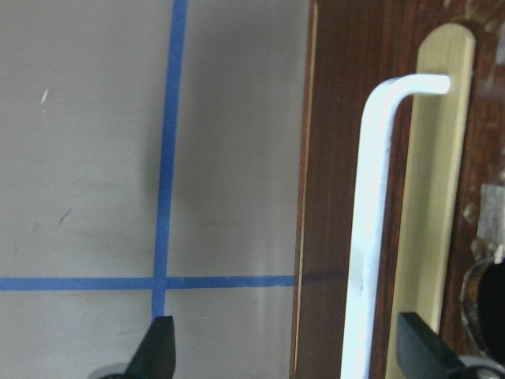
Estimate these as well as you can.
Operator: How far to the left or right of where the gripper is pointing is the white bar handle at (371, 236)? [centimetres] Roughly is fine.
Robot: Something like 4 cm right.
